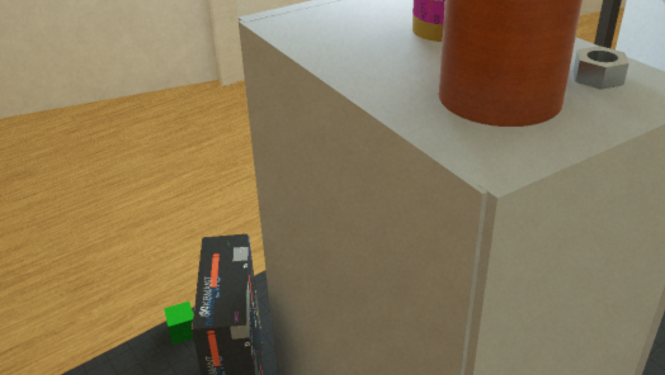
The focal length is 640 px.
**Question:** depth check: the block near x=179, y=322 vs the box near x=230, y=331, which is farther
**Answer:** block

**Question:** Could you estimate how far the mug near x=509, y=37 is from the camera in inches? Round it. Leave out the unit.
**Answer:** 15

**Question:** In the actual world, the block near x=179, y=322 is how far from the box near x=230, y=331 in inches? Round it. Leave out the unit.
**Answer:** 10

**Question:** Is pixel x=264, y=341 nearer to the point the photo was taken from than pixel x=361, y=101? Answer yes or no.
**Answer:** No

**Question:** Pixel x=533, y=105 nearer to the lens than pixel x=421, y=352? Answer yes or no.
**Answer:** Yes

